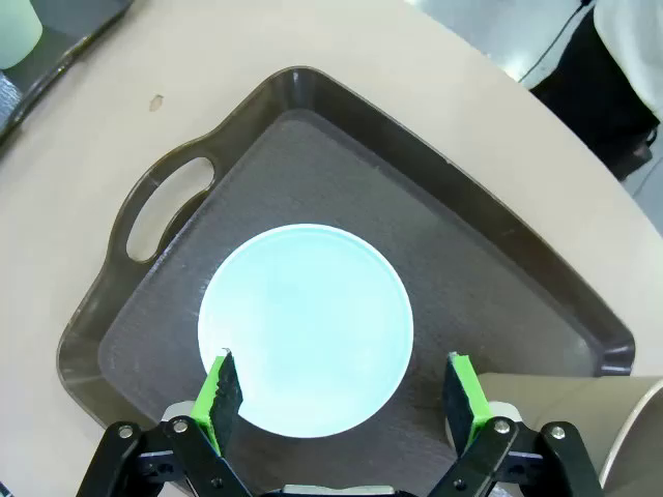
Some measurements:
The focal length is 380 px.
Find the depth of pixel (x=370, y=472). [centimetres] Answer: 23 cm
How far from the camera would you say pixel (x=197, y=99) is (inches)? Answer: 10 in
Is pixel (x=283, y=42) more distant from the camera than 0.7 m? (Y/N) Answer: N
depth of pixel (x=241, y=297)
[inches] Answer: 7 in
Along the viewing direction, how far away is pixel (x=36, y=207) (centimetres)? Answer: 23 cm
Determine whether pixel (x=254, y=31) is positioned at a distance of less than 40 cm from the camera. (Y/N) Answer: Y
